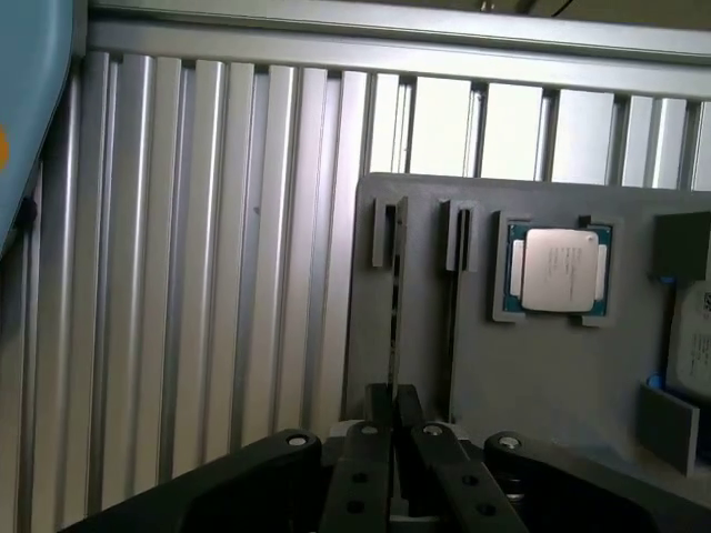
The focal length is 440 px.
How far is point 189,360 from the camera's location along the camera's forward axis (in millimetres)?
246

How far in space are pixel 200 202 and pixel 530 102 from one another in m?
0.19

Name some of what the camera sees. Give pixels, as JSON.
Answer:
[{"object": "edge-on ram", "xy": [391, 301]}]

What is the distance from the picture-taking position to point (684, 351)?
0.726 ft

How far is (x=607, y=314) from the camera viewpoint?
0.23m

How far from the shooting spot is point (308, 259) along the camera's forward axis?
244 mm

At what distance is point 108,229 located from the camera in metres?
0.24

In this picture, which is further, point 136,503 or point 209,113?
point 209,113

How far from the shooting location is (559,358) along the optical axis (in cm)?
23.8

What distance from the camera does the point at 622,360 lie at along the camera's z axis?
23.8 cm

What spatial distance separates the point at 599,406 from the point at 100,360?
0.922 feet

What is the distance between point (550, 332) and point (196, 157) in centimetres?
21.7

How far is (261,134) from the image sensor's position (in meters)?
0.24

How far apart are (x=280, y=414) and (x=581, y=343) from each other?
17.2cm

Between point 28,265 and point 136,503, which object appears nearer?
point 136,503

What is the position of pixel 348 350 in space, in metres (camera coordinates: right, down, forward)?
(-0.004, 0.044, 0.244)

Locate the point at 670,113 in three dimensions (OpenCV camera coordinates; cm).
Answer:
(17.6, -8.8, 24.1)
